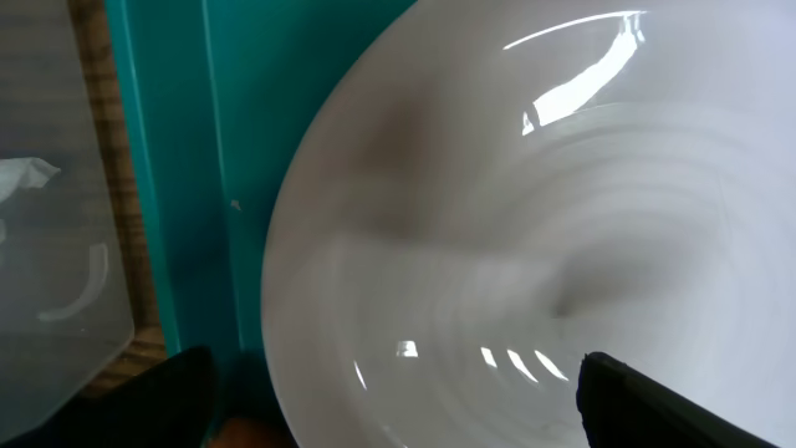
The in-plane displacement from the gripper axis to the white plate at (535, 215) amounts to 0.036 meters right and 0.028 meters up.
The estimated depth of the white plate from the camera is 0.104 meters.
